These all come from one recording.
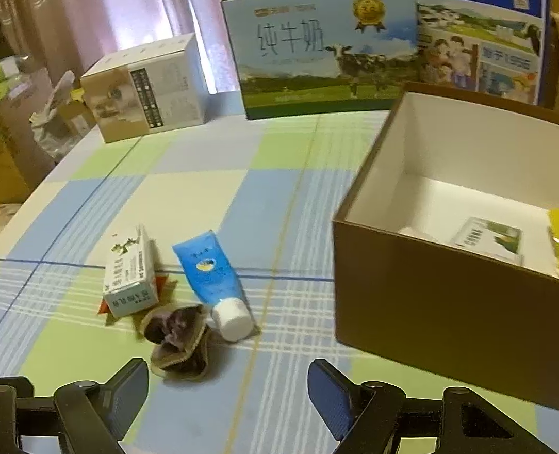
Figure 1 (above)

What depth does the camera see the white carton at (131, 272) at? roughly 0.30 metres
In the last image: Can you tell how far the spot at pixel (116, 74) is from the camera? roughly 0.54 metres
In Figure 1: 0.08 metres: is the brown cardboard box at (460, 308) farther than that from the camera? yep
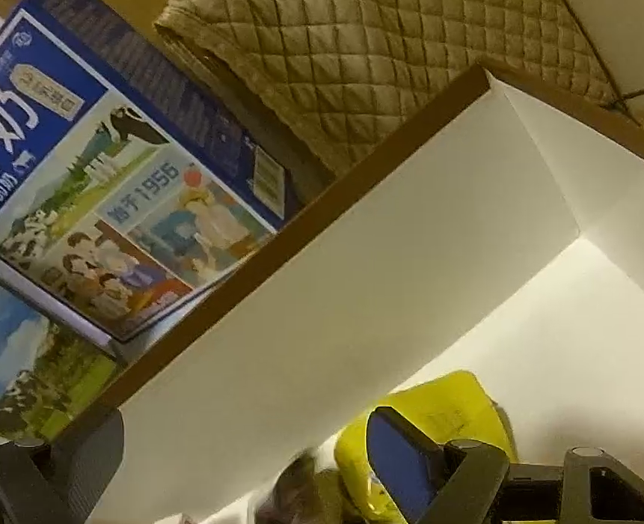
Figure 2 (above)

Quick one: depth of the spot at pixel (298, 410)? roughly 0.29 metres
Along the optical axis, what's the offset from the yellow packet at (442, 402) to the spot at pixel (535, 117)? roughly -0.05 metres
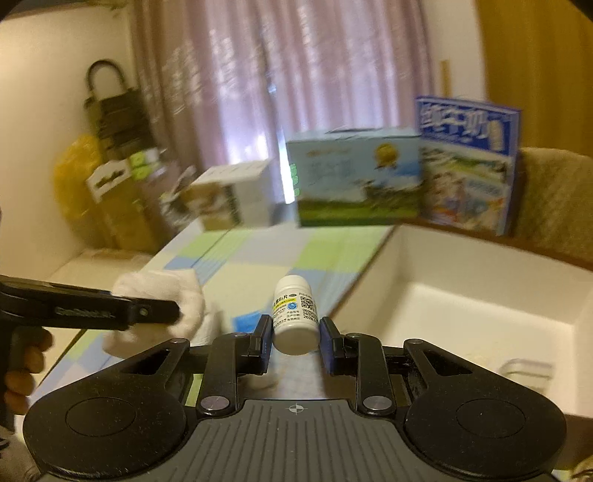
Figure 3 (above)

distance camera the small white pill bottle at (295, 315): roughly 0.13 metres
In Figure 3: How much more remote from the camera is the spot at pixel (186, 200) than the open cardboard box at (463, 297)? roughly 0.83 metres
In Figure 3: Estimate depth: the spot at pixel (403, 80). roughly 1.10 metres
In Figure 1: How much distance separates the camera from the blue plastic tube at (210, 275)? roughly 0.35 metres
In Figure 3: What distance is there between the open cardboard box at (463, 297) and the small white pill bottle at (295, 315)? roughly 0.37 metres
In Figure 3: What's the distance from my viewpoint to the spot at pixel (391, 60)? roughly 1.07 metres
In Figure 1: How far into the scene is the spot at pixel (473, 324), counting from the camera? roughly 0.21 metres
